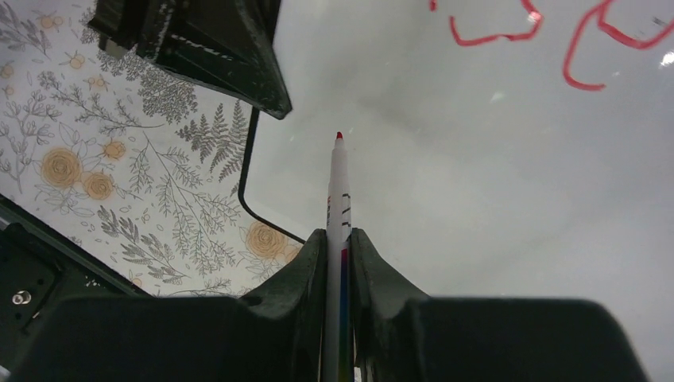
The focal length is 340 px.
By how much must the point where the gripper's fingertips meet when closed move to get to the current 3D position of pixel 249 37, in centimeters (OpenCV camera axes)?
(-4.8, -10.2, 3.3)

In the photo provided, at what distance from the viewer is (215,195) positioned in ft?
1.113

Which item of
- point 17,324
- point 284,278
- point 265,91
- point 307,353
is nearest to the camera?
point 307,353

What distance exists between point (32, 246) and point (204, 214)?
17.4 cm

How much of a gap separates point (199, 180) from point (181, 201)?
2.8cm

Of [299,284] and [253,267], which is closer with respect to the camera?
[299,284]

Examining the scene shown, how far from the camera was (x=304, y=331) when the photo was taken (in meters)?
0.064

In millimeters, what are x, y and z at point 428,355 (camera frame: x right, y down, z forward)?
(8, 15, 32)

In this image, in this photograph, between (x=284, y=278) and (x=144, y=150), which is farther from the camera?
(x=144, y=150)

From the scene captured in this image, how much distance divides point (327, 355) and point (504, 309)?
76 mm

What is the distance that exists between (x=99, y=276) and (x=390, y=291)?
1.200 feet

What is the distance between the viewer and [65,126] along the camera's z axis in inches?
13.22

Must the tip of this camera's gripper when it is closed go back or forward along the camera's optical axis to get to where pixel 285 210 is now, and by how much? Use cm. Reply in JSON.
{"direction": "forward", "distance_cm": 18.7}

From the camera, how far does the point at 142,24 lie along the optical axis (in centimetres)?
16.7

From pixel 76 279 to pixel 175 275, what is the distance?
99 mm

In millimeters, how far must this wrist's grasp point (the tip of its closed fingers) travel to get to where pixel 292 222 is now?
197

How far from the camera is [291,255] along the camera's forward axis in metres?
0.342

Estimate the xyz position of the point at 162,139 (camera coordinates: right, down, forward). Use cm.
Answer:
(-17.5, -5.4, 33.7)

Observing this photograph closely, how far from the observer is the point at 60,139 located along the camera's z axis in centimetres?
33.6

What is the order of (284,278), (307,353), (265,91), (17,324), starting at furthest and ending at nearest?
(17,324), (265,91), (284,278), (307,353)

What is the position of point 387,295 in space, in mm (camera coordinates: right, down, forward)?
(11, 23, 78)

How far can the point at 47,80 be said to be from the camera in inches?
13.16

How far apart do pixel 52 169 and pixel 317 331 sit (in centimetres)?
37.7

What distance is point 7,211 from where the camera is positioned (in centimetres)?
33.8

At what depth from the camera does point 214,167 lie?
339 mm

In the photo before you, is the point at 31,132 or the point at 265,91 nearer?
the point at 265,91

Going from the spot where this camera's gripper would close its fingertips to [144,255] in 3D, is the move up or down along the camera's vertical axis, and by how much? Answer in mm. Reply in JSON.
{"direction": "down", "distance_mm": 42}
